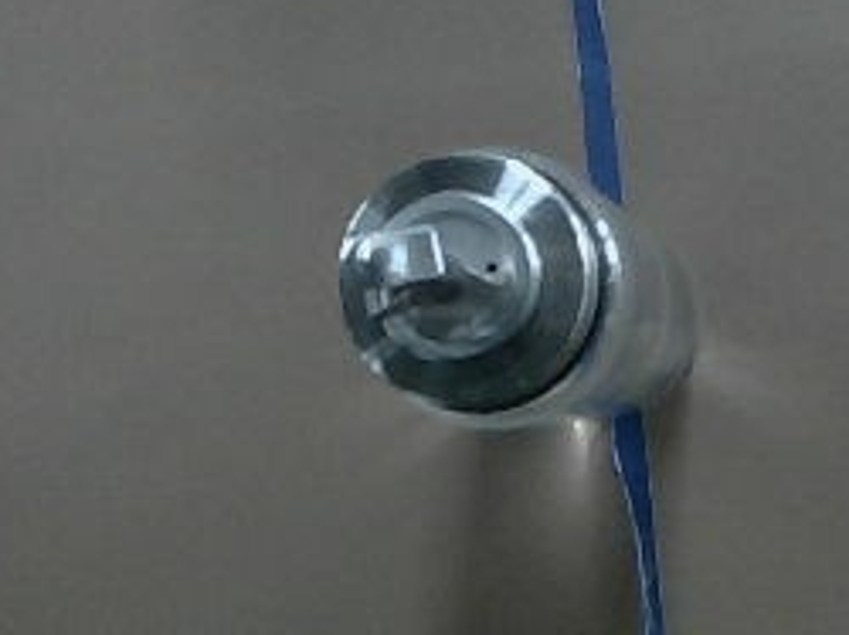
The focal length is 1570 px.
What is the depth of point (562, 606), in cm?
46.2
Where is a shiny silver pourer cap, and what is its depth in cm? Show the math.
Location: (470, 259)
Opposite edges: (380, 190), (565, 375)
Size in the image = sqrt((565 - 380)^2 + (375 - 190)^2) = 262 px
True size: about 5.2 cm
Distance = focal length * true size / size in the image = 1570 * 5.2 / 262 = 31.2 cm
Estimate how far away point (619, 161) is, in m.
0.476
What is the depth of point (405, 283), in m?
0.271
